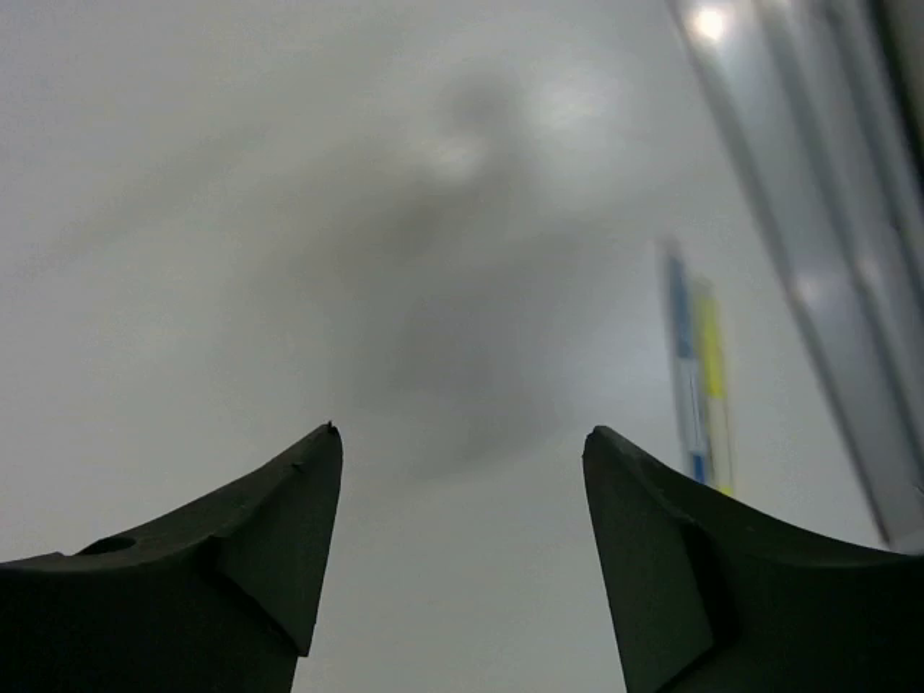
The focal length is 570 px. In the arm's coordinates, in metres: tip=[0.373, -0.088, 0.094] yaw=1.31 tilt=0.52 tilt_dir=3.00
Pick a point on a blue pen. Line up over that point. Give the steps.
Blue pen: at (690, 415)
Spot straight below the gripper: (480, 319)
Offset right in the image: about 0.099 m
Offset up in the image: about -0.046 m
Image right, in the arm's axes = (cos(yaw), sin(yaw)) = (cos(1.31), sin(1.31)) = (0.258, 0.966)
Image up, in the arm's axes = (-sin(yaw), cos(yaw)) = (-0.966, 0.258)
Move = offset right * image right + offset up * image up = 0.099 * (0.258, 0.966) + (-0.046) * (-0.966, 0.258) = (0.070, 0.084) m
Target = tip + move = (0.373, -0.088) + (0.070, 0.084) = (0.443, -0.004) m
Length of the move = sqrt(0.070^2 + 0.084^2) = 0.109 m
Lined up before moving (within 0.02 m)? 0.109 >= 0.02, so no
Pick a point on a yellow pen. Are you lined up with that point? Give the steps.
Yellow pen: at (708, 309)
Spot straight below the gripper: (480, 319)
Offset right in the image: about 0.100 m
Offset up in the image: about 0.005 m
Image right, in the arm's axes = (cos(yaw), sin(yaw)) = (cos(1.31), sin(1.31)) = (0.258, 0.966)
Image up, in the arm's axes = (-sin(yaw), cos(yaw)) = (-0.966, 0.258)
Move = offset right * image right + offset up * image up = 0.100 * (0.258, 0.966) + 0.005 * (-0.966, 0.258) = (0.021, 0.098) m
Target = tip + move = (0.373, -0.088) + (0.021, 0.098) = (0.394, 0.010) m
Length of the move = sqrt(0.021^2 + 0.098^2) = 0.100 m
Lined up (within 0.02 m)? 0.100 >= 0.02, so no
